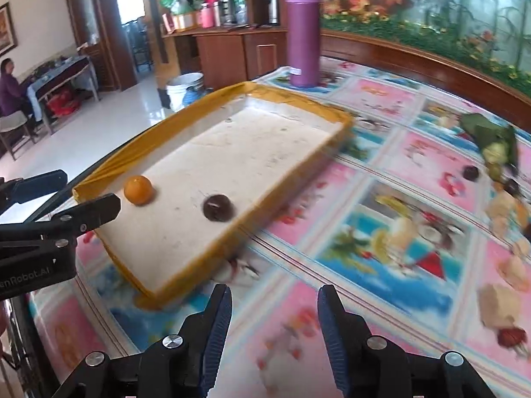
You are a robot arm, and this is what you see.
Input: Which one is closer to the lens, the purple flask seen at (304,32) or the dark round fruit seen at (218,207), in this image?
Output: The dark round fruit
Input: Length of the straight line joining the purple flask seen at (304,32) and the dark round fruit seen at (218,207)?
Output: 0.375 m
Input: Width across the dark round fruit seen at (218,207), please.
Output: 0.030 m
